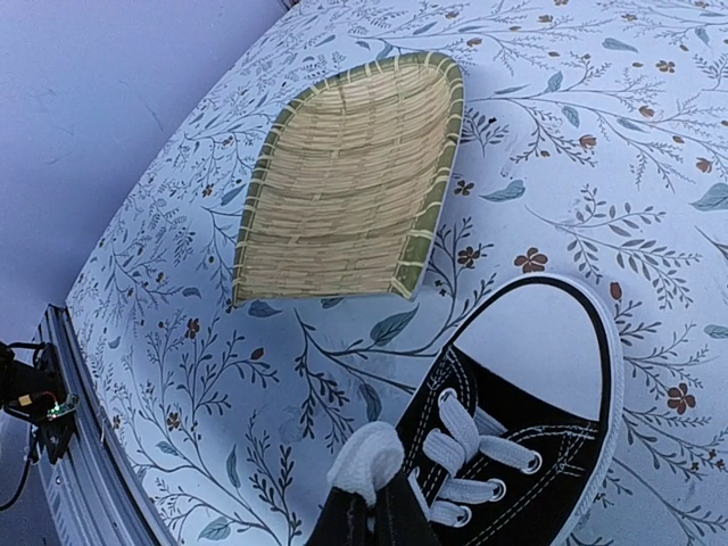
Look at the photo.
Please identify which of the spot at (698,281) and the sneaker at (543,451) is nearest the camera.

Going with the sneaker at (543,451).

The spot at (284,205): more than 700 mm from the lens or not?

No.

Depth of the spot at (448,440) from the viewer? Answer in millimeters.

Depth: 131 mm.

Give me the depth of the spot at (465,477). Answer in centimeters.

Looks like 12.7 cm.

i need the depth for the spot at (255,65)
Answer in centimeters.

About 51.3 cm from the camera.

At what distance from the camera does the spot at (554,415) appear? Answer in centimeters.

About 12.4 cm.

